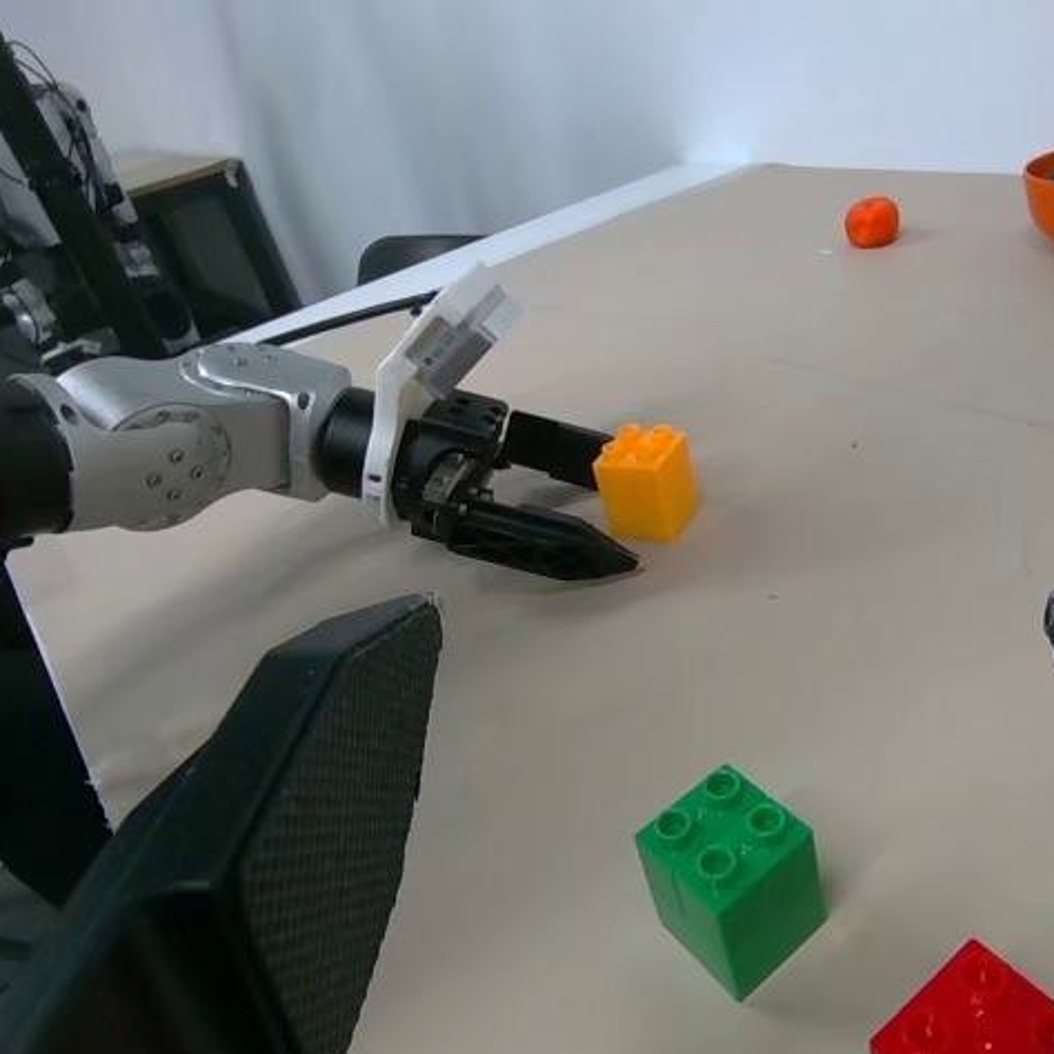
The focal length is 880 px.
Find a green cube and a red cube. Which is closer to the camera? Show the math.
Green cube: pixel (730, 872), depth ≈ 18.8 cm
Red cube: pixel (988, 1019), depth ≈ 15.6 cm
Depths: 15.6 < 18.8
Closer: red cube
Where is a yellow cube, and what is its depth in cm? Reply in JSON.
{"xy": [648, 481], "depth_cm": 35.3}
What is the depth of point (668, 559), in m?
0.357
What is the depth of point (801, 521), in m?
0.361
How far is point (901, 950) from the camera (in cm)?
20.4
